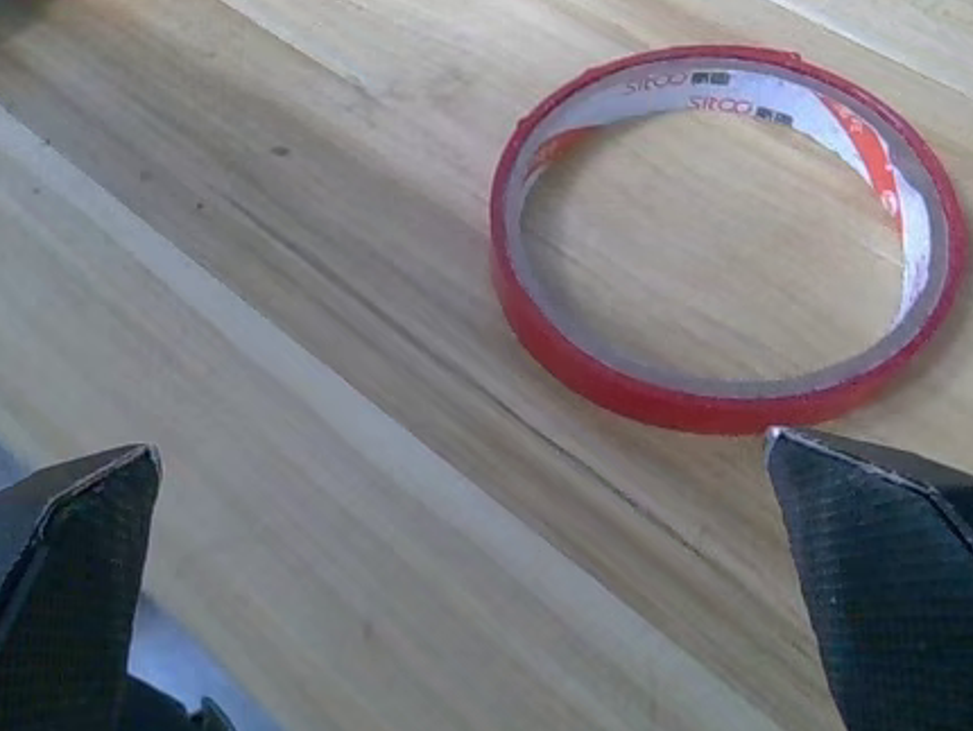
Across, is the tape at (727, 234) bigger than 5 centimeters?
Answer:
yep
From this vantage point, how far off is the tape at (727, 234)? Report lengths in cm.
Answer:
18.0
